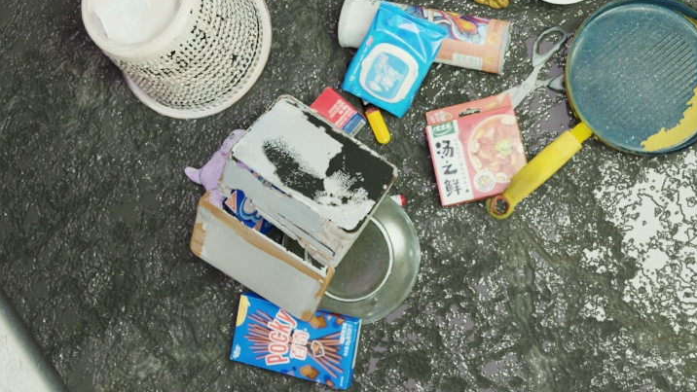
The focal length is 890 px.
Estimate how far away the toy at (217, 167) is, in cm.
118.7
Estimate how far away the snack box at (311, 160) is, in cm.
115.8
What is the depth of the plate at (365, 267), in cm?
112.3
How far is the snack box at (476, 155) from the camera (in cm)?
111.5
